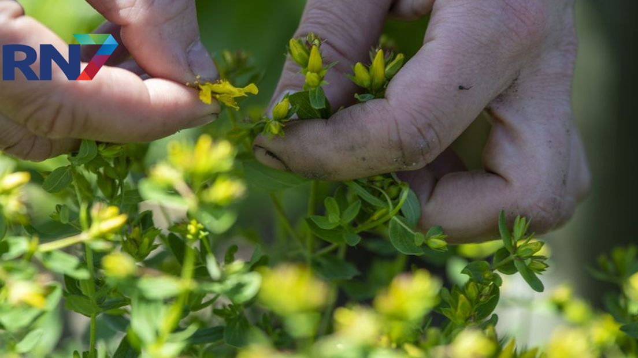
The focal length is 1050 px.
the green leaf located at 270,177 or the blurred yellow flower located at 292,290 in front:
blurred yellow flower
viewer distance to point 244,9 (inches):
19.5
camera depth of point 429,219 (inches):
14.3
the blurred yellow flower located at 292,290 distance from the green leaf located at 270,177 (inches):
3.7
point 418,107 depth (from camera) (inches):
13.3
